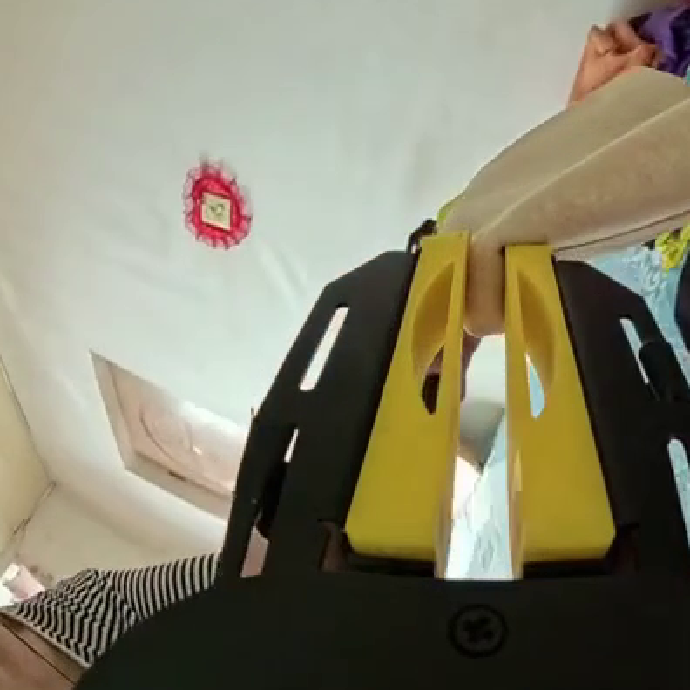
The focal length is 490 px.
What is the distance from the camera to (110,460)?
3123 mm

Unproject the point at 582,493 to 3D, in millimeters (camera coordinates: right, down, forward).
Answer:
(33, 23, 64)

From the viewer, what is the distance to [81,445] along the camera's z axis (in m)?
3.15

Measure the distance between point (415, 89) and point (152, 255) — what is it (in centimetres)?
109.7

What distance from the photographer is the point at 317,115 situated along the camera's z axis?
115.3 cm

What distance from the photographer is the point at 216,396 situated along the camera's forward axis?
208.6cm

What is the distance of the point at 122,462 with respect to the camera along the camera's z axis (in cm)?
307.5

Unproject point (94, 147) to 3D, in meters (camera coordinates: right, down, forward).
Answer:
(-0.872, -0.608, 1.485)

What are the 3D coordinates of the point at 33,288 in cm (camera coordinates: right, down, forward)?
(-151.0, -20.3, 215.9)

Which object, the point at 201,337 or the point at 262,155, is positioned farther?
the point at 201,337

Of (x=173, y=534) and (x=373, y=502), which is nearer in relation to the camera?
(x=373, y=502)

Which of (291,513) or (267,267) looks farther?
(267,267)

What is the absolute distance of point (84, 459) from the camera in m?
3.28

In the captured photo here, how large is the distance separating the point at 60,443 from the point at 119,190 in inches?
97.67

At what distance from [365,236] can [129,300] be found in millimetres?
1075

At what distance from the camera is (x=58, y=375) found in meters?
2.66

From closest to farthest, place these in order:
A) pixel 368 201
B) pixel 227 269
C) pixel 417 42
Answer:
pixel 417 42, pixel 368 201, pixel 227 269

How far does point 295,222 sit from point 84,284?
112.2 centimetres

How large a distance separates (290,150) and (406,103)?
1.145 ft

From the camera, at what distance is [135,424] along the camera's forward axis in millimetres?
2827

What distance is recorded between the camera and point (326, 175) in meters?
1.25

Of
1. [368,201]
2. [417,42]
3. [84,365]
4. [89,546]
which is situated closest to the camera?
[417,42]

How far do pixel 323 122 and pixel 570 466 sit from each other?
4.059ft
